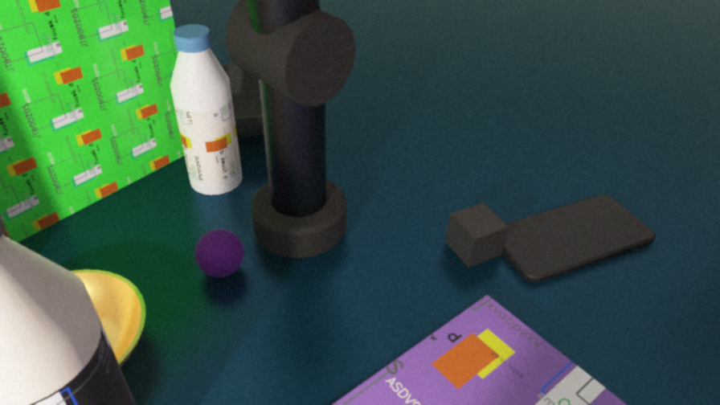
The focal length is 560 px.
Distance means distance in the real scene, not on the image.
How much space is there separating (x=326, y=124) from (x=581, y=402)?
41.4cm

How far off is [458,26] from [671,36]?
34.1cm

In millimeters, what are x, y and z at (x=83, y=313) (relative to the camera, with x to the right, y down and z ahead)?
(-126, 51, 255)

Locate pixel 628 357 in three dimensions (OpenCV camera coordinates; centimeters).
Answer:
(20.2, 11.7, 42.0)

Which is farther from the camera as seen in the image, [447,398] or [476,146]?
[476,146]

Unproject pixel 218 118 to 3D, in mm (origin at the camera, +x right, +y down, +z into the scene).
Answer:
(-128, -76, 508)

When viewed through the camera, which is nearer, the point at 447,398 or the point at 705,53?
the point at 447,398

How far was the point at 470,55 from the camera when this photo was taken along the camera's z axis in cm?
82.4

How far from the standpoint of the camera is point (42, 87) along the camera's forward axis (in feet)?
1.50

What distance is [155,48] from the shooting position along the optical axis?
523 mm

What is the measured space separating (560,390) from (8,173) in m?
0.46

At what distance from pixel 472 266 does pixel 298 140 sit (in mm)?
189

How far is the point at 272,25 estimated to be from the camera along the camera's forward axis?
1.217ft

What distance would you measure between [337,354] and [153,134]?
0.30 m

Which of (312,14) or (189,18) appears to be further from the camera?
(189,18)

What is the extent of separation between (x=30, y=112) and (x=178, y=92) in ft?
0.38

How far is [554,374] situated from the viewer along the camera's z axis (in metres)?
0.39

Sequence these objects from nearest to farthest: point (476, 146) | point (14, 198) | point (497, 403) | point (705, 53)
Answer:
point (497, 403)
point (14, 198)
point (476, 146)
point (705, 53)

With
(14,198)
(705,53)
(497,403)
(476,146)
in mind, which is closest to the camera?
(497,403)

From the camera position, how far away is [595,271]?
48.9 centimetres

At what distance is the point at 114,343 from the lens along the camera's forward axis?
0.41 metres

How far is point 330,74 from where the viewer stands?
0.40 metres

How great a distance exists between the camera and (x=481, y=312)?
0.43 m
